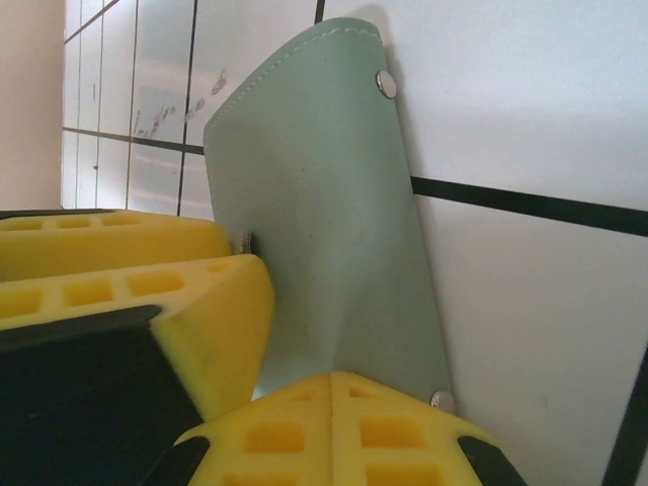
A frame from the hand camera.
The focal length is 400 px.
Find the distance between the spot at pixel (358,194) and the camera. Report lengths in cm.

about 8.6 cm

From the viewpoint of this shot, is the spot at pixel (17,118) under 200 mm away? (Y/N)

N

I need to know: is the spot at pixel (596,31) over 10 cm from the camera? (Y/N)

N

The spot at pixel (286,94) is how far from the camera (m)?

about 0.099 m

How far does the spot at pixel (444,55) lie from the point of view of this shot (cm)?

about 8.9 cm

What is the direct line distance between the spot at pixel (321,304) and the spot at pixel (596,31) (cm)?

about 7.4 cm

